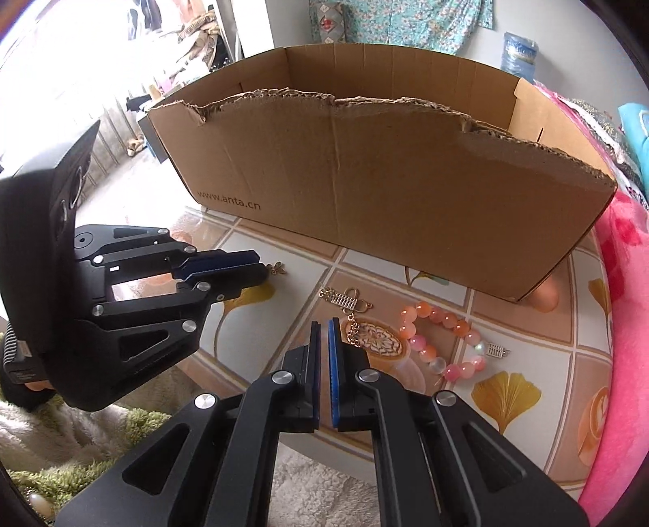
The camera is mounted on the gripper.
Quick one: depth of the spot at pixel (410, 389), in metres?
0.12 m.

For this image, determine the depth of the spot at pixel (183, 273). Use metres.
0.14 m.

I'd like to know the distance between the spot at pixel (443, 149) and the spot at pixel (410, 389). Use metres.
0.12 m.

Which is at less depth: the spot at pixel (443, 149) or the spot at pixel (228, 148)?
The spot at pixel (443, 149).

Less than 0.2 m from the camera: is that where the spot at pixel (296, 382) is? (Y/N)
Y.

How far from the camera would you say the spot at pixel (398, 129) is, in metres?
0.09 m.

